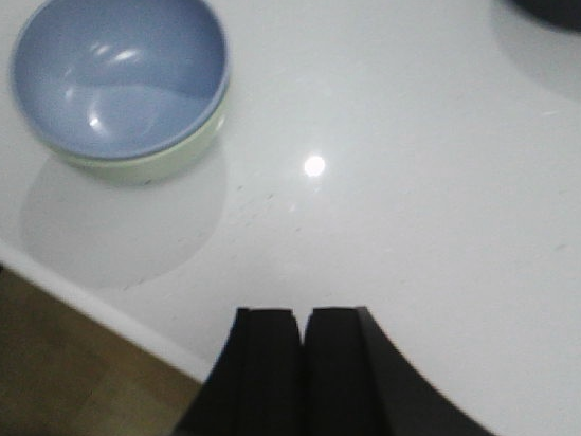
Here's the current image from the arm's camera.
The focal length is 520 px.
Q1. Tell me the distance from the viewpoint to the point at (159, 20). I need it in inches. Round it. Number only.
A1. 15

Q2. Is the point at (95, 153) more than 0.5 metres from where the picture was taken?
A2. nope

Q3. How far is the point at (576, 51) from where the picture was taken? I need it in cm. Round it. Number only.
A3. 43

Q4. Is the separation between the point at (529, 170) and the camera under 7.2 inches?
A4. nope

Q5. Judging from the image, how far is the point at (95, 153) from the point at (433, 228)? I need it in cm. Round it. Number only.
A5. 22

